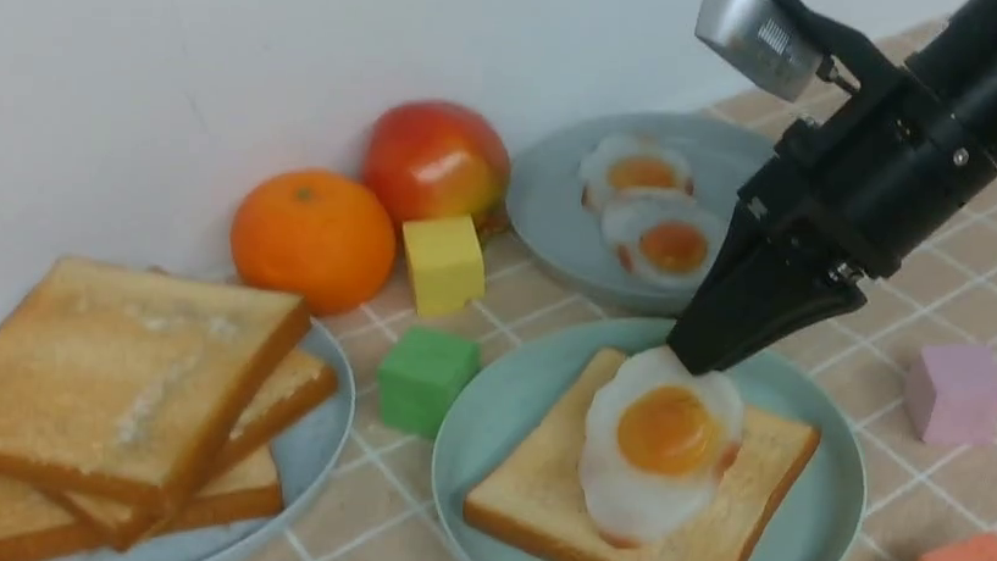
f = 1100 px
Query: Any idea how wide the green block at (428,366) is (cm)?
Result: 3.8 centimetres
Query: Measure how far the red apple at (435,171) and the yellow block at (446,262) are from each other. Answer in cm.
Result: 5.1 centimetres
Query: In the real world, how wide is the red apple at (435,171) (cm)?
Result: 7.6 centimetres
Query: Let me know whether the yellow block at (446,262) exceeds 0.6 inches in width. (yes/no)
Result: yes
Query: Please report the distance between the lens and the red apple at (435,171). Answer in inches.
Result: 22.6 inches
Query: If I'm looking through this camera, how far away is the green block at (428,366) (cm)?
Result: 50.1 centimetres
